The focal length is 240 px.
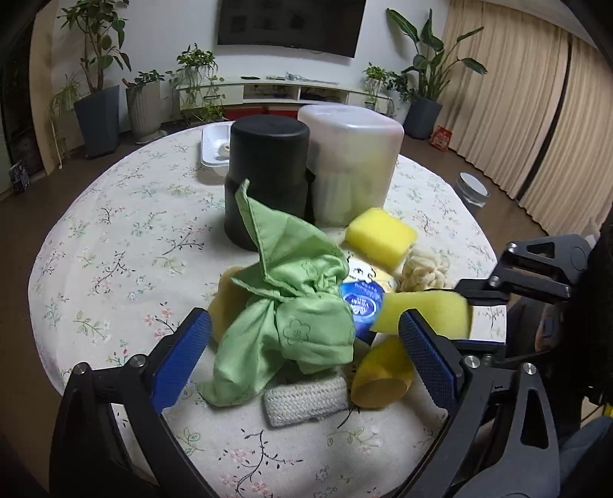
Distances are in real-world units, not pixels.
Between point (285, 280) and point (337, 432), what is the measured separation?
0.110 metres

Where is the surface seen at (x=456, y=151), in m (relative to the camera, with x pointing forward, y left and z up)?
(2.363, -1.915, 1.177)

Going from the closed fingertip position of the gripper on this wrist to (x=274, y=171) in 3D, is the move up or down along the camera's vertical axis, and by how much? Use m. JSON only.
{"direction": "up", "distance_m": 0.093}

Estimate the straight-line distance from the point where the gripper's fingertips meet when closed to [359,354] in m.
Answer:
0.065

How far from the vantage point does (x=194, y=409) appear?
0.117m

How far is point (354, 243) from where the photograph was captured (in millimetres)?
241

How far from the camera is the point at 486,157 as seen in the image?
2.018 m

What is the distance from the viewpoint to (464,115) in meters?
2.065

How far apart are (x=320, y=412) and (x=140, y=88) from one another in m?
1.897

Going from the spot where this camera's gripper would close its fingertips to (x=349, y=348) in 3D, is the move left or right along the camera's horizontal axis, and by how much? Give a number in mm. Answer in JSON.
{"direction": "right", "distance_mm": 26}

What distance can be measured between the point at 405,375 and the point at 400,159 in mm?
466

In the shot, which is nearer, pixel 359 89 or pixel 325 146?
pixel 325 146

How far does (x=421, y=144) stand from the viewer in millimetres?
2265

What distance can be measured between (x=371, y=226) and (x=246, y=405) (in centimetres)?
19.9

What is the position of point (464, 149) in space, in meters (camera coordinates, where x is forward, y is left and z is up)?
(2.262, -1.972, 1.173)

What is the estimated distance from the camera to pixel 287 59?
5.461 ft

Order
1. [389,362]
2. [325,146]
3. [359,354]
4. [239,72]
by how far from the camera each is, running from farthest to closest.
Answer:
[239,72]
[325,146]
[359,354]
[389,362]

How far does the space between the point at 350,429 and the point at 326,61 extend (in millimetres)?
2520

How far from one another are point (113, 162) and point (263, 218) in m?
1.794

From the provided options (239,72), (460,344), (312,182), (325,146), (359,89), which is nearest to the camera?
(460,344)

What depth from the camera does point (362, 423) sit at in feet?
0.406

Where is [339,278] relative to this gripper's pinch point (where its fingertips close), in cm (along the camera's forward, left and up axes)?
(2.7, -2.4, 1.2)

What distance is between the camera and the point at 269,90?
175.0 cm

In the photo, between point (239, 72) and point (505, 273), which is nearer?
point (505, 273)

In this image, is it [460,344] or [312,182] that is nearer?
[460,344]

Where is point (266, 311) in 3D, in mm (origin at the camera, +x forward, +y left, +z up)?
(118, 19, -34)

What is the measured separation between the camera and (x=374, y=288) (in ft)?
0.585
